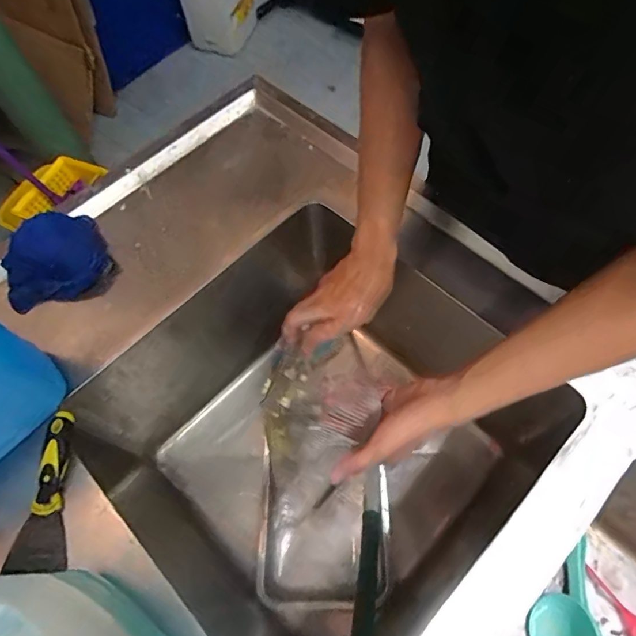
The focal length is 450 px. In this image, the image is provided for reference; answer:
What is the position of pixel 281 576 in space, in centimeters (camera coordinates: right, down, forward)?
(-5.5, 39.7, 68.0)

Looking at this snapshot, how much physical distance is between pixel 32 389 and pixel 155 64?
82.03 inches

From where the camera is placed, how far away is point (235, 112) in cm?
74.9

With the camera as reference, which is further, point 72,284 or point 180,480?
point 180,480

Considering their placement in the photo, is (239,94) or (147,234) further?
(239,94)

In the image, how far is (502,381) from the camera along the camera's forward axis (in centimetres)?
40.2

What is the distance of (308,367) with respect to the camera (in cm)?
56.0

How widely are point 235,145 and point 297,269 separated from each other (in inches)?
8.82

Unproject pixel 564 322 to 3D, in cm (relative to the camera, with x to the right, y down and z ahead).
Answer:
(21.5, 0.4, 38.5)

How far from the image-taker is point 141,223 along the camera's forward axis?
67.0cm

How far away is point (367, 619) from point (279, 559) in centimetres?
15.5

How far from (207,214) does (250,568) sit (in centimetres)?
55.0

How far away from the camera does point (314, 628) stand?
2.114ft

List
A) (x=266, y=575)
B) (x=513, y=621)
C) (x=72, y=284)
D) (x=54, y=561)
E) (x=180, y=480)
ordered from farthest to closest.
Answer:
(x=180, y=480) > (x=266, y=575) > (x=72, y=284) > (x=54, y=561) > (x=513, y=621)

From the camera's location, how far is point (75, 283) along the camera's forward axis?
0.607m

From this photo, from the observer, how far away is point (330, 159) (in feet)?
2.208

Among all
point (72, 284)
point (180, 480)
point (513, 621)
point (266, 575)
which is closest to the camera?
point (513, 621)

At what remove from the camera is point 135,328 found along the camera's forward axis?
1.907ft

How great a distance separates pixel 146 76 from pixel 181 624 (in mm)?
2268

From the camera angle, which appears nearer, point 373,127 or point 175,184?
point 373,127

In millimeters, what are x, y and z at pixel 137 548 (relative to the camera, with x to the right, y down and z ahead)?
(-194, 247, 479)

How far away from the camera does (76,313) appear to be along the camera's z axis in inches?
23.52

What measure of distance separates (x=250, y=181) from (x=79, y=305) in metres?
0.303
